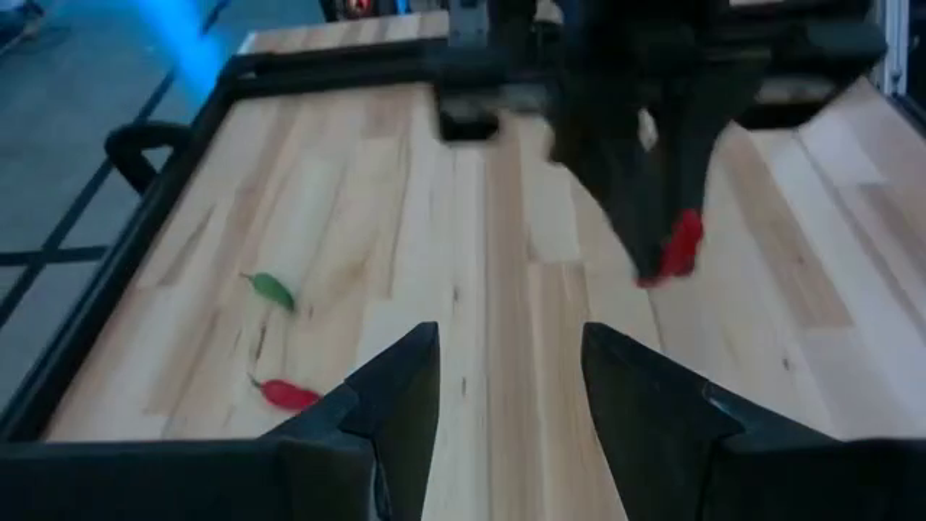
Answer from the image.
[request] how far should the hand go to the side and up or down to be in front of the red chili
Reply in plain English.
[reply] For a straight-on approach to the red chili, shift the end effector 13.0 centimetres left and 14.1 centimetres down.
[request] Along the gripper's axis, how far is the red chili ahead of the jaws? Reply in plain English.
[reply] Measured along the approach axis, the fingertips are short of the red chili by 17.5 centimetres.
